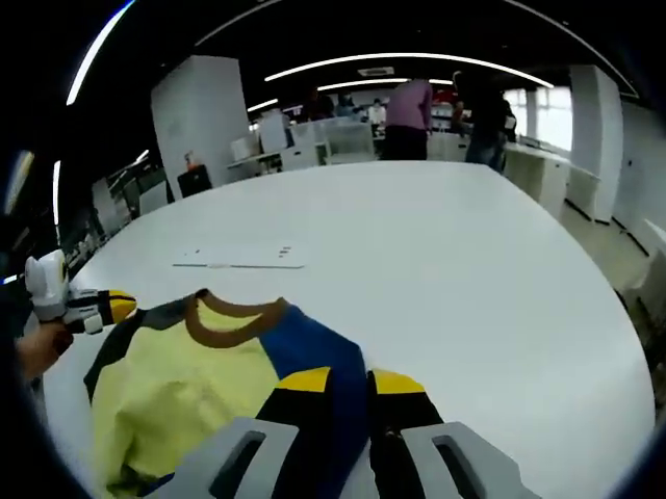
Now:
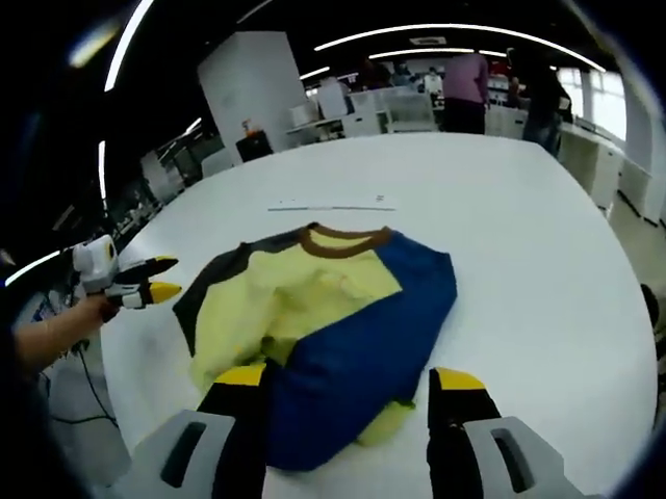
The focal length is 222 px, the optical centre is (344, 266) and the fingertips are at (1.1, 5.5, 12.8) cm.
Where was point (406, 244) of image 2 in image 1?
[302, 326]
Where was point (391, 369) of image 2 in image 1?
out of view
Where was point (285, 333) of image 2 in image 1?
[148, 465]
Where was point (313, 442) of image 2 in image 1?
out of view
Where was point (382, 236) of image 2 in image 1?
[274, 314]
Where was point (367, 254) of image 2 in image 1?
[251, 343]
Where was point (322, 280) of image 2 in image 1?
[179, 396]
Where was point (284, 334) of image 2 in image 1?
[146, 467]
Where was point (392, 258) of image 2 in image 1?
[280, 350]
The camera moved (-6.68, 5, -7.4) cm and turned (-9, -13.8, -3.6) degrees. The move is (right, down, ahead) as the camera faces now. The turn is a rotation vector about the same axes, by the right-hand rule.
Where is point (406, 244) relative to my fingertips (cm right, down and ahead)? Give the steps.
In image 1: (302, 326)
Lens distortion: small
With the camera's turn undone = (302, 326) rotated by (9, 13.8, 3.6) degrees = (354, 288)
Shift in x = 354 - 406 = -52 px
Pixels from centre = 354 - 344 = 10 px
Depth = (focal length * move right - pixels from centre * move ahead) / shift = (222 * (-6.68) - 10 * (-7.4)) / (-52) = (-1482.96 - (-74)) / (-52) = -1408.96 / (-52) = 27.1 cm
Right of the camera: about 7.7 cm
Down from the camera: about -2.8 cm
From the fingertips = (right, down, depth) - fingertips = (7.7, -2.8, 27.1) - (1.1, 5.5, 12.8) = (6.6, -8.3, 14.3) cm
Is that point where the fingertips would close? no
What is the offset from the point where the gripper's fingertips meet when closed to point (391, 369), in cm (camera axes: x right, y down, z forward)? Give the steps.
In image 1: out of view, so can't triangulate
Estimated depth: about 15.0 cm
Right of the camera: about 3.5 cm
Down from the camera: about 7.7 cm
From the fingertips = (right, down, depth) - fingertips = (3.5, 7.7, 15.0) - (1.1, 5.5, 12.8) = (2.4, 2.2, 2.2) cm
Is that point where the fingertips would close? no
